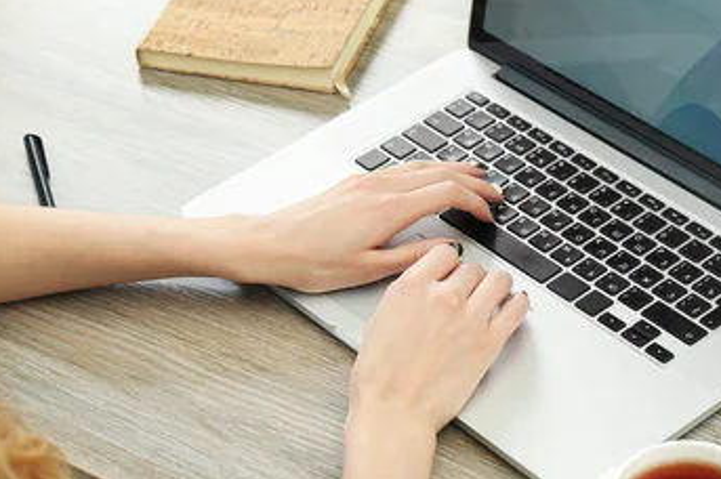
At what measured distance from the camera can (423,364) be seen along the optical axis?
3.19 feet

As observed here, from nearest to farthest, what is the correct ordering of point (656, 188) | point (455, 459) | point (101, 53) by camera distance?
point (455, 459)
point (656, 188)
point (101, 53)

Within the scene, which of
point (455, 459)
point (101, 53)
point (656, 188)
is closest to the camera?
point (455, 459)

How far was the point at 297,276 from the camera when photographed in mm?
1060

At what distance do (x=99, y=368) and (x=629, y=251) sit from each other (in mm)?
394

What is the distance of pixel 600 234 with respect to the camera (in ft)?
3.54

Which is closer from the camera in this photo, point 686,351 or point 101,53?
point 686,351

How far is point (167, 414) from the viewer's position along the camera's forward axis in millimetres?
986

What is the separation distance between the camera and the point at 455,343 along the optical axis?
0.98 meters

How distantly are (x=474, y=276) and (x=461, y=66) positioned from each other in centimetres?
28

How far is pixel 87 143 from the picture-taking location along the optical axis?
1227 millimetres

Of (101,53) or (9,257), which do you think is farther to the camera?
(101,53)

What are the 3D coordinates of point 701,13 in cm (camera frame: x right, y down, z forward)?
(25, -17, 108)

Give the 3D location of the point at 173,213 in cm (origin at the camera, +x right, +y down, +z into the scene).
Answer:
(-15, -2, 116)

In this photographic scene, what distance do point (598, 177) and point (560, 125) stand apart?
0.07m

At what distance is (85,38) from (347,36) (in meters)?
0.25

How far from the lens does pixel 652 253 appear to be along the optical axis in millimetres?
1058

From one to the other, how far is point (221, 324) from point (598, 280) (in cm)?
27

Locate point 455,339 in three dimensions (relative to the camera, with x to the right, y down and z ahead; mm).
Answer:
(65, 68, 986)

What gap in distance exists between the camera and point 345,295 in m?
1.07

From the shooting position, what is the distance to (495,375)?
987mm

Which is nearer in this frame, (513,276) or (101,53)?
(513,276)

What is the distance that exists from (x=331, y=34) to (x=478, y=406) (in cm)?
45
